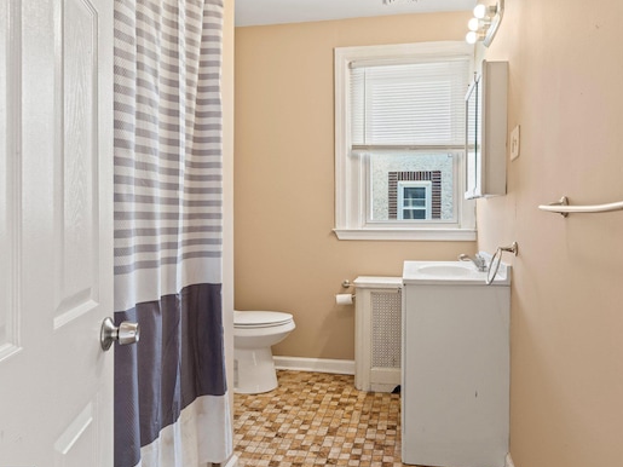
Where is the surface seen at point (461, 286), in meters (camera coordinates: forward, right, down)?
(1.98, 0.65, 0.23)

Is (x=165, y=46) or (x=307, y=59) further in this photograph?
(x=307, y=59)

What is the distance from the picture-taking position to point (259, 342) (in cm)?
282

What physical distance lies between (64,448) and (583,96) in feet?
4.27

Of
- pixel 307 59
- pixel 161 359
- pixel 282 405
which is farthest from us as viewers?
pixel 307 59

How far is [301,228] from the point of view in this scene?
3.29m

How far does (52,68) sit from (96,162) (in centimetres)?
20

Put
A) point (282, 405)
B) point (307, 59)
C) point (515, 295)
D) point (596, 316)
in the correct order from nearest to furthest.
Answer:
point (596, 316)
point (515, 295)
point (282, 405)
point (307, 59)

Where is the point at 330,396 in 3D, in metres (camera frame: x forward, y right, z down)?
(2.84, 0.12, 0.99)

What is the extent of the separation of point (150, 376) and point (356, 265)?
2080 mm

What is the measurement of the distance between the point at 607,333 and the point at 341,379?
2.34 meters

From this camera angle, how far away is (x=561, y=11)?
51.3 inches

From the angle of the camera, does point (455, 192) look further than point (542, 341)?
Yes

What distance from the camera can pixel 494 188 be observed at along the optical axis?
2.06 meters

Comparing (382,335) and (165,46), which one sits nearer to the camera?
(165,46)

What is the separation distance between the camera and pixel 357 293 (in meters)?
2.98

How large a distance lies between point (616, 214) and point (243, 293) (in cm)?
275

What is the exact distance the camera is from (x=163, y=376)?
4.55 ft

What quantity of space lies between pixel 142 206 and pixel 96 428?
22.9 inches

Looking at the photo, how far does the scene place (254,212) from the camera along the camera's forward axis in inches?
133

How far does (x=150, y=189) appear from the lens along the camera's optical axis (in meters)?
1.28

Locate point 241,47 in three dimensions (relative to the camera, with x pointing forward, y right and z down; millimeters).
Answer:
(3364, -495, -1321)

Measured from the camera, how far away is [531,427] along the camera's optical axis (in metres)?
1.58
